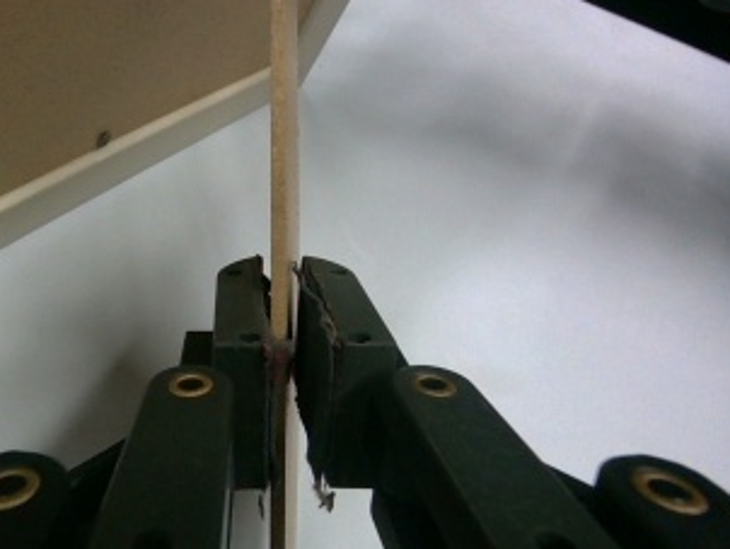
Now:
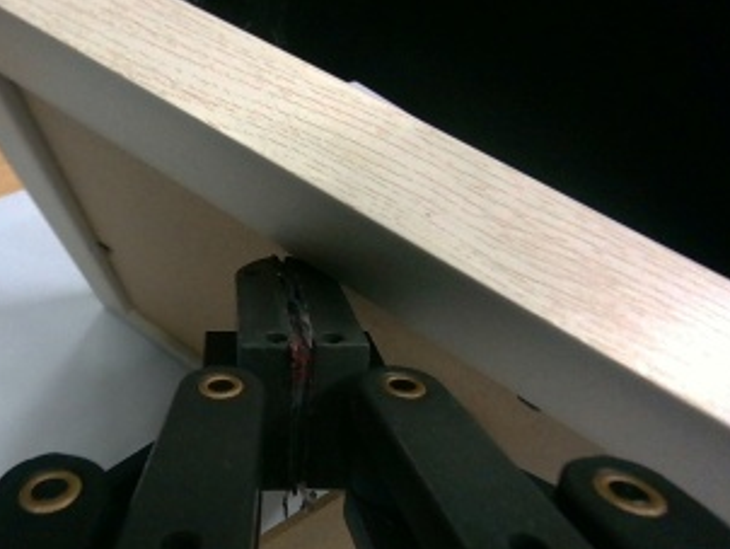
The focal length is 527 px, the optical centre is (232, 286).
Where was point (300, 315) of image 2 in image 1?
on the gripper
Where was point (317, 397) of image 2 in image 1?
on the gripper
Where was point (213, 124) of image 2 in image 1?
out of view
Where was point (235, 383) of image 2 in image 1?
on the gripper
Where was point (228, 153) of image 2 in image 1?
out of view
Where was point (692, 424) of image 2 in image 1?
on the gripper
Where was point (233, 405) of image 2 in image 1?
on the gripper
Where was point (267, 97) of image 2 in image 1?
out of view
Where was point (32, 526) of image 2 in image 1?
on the gripper
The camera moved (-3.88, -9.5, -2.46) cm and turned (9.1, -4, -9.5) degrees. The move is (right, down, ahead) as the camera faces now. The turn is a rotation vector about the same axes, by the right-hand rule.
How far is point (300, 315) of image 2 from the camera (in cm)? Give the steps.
In image 1: it moves with the camera, so can't triangulate
Depth by eye ≈ 8.9 cm
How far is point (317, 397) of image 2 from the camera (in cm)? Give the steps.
In image 1: it moves with the camera, so can't triangulate
Depth by eye ≈ 8.0 cm
